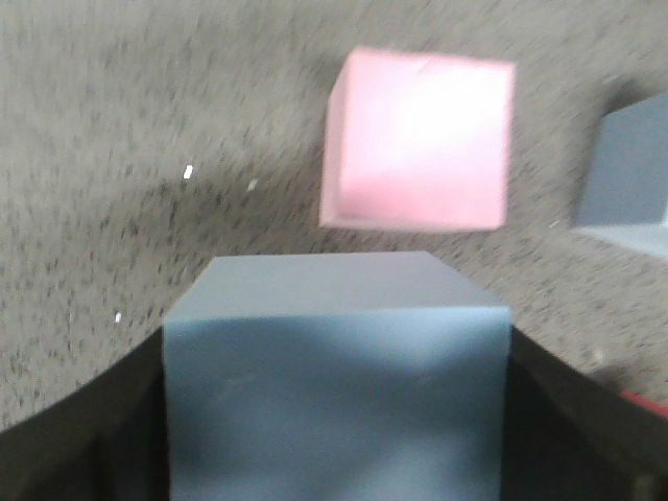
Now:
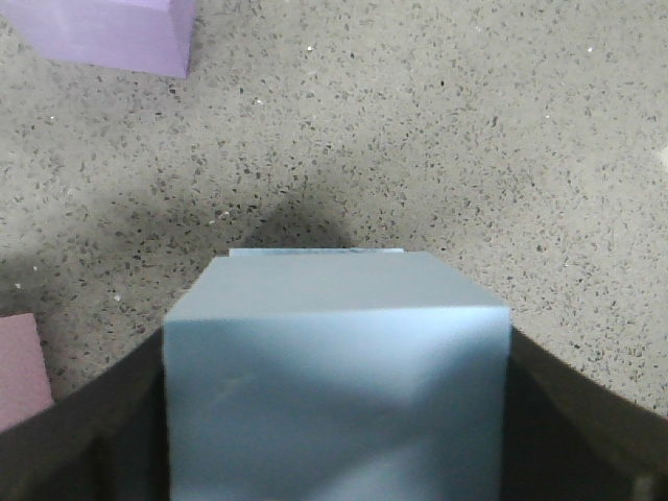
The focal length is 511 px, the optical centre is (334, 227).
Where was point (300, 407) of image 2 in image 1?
moved
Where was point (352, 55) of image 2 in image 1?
out of view
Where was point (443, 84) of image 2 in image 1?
out of view
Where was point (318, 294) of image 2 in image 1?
moved
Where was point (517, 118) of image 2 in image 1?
out of view
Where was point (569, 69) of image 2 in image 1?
out of view
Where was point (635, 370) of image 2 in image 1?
out of view
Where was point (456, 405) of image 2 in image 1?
moved
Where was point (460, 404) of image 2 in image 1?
moved
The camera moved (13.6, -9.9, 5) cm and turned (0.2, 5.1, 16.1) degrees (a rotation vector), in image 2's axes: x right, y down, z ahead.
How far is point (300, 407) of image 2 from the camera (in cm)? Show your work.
In image 1: it moved, so can't triangulate
Estimated depth ≈ 9.0 cm
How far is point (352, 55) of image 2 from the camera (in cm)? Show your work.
In image 1: out of view, so can't triangulate
Estimated depth ≈ 24.4 cm
